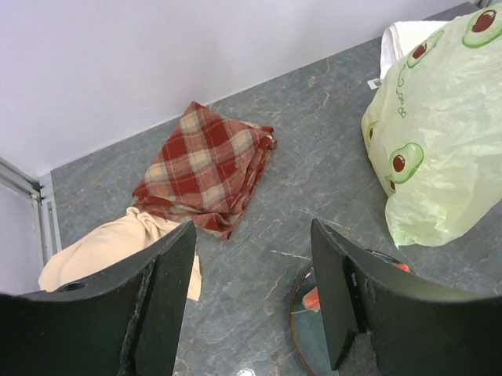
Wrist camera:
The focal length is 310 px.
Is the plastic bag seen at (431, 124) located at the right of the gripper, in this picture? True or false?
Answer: true
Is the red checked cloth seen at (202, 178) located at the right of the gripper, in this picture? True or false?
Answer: false
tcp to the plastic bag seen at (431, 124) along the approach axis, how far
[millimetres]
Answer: 201 millimetres
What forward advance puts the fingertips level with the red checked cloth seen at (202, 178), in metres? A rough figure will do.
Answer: 0.31 metres
